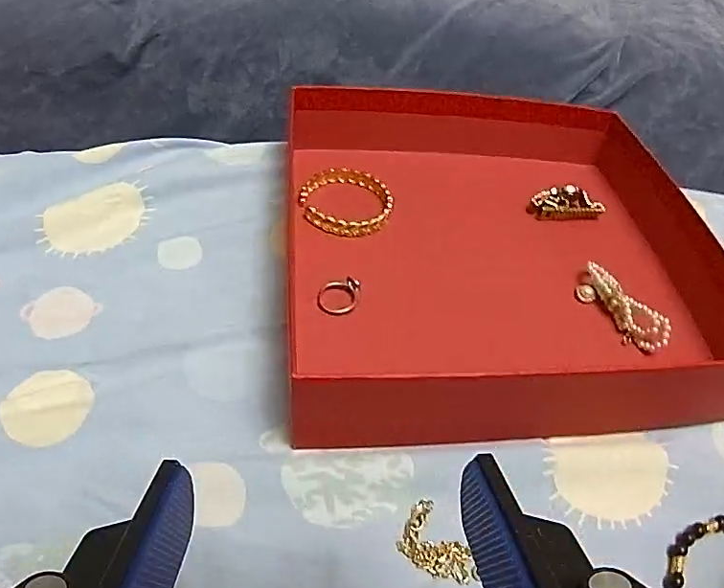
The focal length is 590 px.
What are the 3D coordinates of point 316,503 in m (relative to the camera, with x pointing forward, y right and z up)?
(0.221, -0.017, -0.081)

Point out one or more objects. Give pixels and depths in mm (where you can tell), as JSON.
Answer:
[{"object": "gold bangle", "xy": [347, 203]}, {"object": "pearl string", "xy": [624, 304]}, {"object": "ring", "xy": [339, 294]}, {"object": "gold chain", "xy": [438, 550]}, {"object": "gold clip", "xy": [567, 203], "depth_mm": 371}, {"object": "red open box", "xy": [519, 392], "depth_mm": 224}]

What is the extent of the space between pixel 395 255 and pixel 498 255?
62mm

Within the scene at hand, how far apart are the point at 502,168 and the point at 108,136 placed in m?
0.616

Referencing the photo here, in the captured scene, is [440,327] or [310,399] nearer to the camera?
[310,399]

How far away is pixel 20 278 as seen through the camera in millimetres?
287

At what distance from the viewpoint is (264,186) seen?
1.207ft

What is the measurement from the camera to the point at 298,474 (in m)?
0.230

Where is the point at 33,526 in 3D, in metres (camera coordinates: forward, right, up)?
(0.194, -0.128, -0.090)

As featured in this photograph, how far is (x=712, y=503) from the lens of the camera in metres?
0.236

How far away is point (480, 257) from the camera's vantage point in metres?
0.339

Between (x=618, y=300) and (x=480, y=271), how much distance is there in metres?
0.080

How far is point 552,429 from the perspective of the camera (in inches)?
9.73

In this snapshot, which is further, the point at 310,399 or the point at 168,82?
the point at 168,82

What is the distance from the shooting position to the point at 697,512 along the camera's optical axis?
232mm

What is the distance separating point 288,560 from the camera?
20.3 centimetres

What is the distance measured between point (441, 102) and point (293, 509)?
28.7 cm

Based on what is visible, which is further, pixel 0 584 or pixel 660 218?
pixel 660 218
